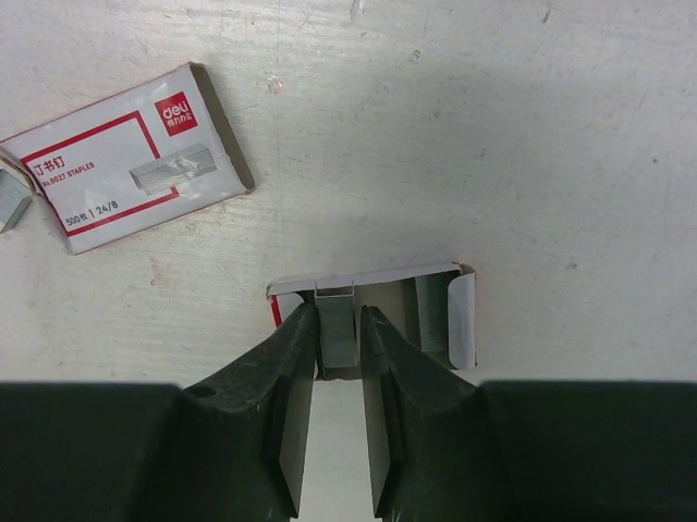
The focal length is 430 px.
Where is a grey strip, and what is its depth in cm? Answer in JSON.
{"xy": [192, 162], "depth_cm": 12.7}
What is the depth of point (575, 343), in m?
0.160
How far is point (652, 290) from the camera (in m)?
0.152
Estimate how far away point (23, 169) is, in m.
0.129
